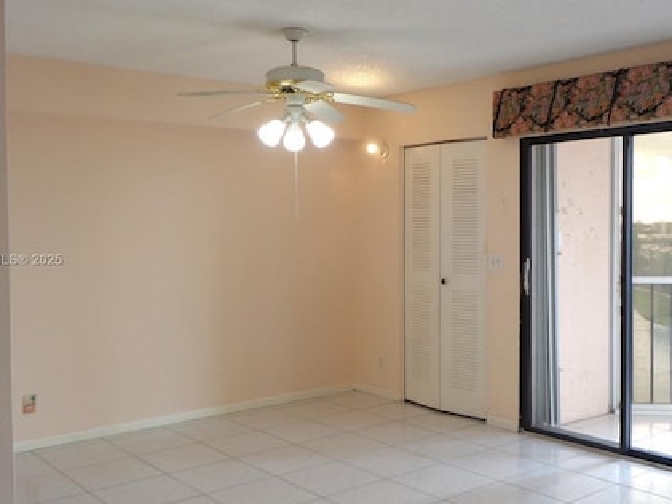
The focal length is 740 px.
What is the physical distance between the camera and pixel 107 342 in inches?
199

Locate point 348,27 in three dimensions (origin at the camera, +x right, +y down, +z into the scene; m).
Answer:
(0.07, -1.14, 3.78)

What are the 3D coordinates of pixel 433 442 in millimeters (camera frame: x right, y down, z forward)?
(636, 1245, 4774)

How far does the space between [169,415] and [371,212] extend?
2.23 metres

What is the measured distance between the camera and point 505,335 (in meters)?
5.06

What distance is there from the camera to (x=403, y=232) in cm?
582

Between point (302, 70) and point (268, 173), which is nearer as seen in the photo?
point (302, 70)

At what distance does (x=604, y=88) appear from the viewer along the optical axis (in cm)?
429

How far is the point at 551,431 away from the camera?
15.8ft

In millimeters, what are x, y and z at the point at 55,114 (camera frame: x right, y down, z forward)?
(-1750, -861, 4695)

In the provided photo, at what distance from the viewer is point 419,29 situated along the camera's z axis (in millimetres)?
3807

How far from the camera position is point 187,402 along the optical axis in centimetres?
543

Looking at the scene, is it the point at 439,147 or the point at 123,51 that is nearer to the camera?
the point at 123,51

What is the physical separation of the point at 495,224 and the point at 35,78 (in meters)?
3.10

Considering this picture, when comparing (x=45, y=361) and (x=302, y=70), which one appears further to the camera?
(x=45, y=361)

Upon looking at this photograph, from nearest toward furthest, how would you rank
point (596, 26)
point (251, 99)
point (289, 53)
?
1. point (596, 26)
2. point (289, 53)
3. point (251, 99)

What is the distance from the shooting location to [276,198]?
5.82m

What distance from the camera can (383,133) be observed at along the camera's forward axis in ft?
19.4

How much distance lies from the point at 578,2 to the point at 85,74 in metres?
3.06

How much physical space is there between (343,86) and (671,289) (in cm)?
269

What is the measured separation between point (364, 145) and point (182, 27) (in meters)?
2.49

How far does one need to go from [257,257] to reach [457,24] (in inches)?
105

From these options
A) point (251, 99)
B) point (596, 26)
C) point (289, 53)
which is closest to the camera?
point (596, 26)
